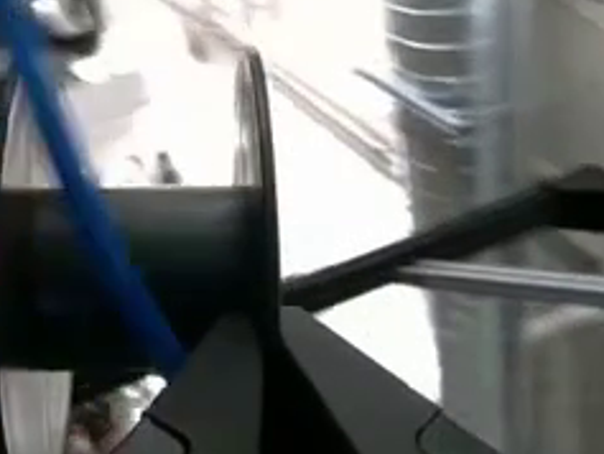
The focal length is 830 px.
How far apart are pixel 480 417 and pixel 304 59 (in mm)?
2079

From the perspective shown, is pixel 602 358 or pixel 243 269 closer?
pixel 243 269

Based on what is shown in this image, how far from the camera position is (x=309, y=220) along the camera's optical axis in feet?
14.85

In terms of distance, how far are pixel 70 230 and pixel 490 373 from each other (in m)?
3.52

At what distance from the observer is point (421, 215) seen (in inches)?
131.42

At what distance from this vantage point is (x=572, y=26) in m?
2.83

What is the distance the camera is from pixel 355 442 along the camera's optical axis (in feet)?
0.23

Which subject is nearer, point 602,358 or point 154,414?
point 154,414

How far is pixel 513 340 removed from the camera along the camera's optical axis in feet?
11.20

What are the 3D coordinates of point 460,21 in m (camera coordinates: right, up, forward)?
(0.509, 0.680, 2.815)

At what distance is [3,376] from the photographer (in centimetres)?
10.2

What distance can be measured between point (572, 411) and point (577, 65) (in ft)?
3.71

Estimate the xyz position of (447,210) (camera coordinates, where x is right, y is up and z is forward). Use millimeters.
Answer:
(531, 65, 3234)

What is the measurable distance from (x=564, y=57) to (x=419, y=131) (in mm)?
547

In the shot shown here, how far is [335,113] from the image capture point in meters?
4.31

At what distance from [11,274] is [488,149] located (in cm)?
302.8

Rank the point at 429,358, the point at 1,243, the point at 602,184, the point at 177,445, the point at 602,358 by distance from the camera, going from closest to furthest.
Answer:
the point at 177,445
the point at 1,243
the point at 602,184
the point at 602,358
the point at 429,358

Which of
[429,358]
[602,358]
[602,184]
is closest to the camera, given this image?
[602,184]

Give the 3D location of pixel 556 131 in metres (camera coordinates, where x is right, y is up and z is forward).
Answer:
(0.875, 0.338, 3.044)

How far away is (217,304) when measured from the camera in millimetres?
108

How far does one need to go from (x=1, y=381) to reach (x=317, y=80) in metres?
4.43

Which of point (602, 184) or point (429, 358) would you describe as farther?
point (429, 358)

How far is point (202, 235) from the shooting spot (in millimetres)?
110
